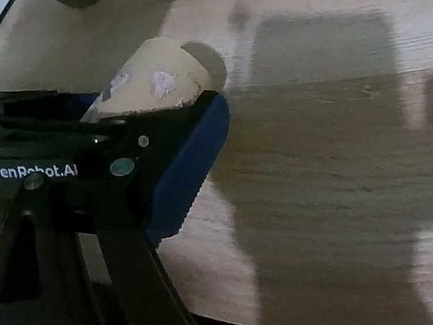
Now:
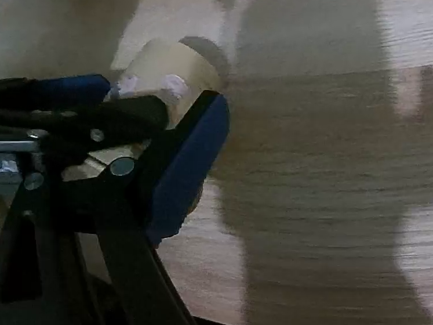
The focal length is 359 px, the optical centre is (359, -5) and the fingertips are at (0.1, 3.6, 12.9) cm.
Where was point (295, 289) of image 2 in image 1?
[289, 284]
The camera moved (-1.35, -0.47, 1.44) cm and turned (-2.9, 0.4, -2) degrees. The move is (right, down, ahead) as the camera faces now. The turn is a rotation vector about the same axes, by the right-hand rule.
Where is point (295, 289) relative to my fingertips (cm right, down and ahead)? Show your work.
Match in image 1: (289, 284)
Lens distortion: too large to triangulate
Depth ≈ 12.7 cm
Right of the camera ≈ -3.1 cm
Down from the camera ≈ 14.1 cm
From the fingertips = (right, down, depth) − fingertips = (-3.1, 14.1, 12.7) − (0.1, 3.6, 12.9) = (-3.2, 10.5, -0.2) cm
Between the fingers? no
